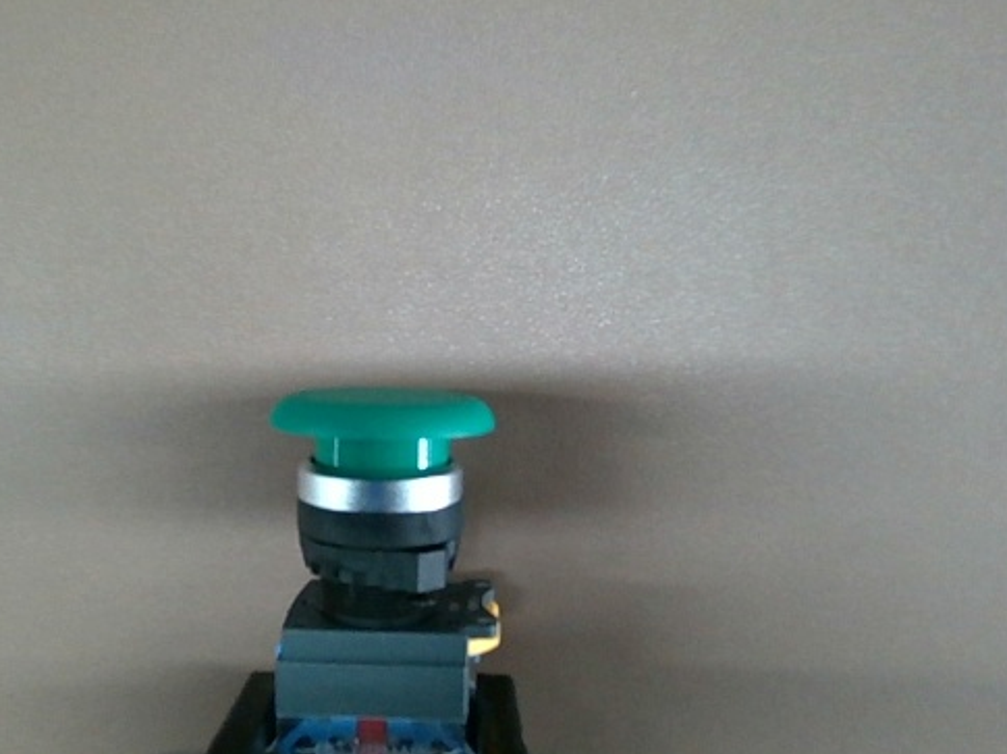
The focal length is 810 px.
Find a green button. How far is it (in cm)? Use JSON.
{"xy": [378, 433], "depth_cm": 13.9}
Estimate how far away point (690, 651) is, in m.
0.169
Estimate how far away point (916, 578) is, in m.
0.163
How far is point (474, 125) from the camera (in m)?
0.164
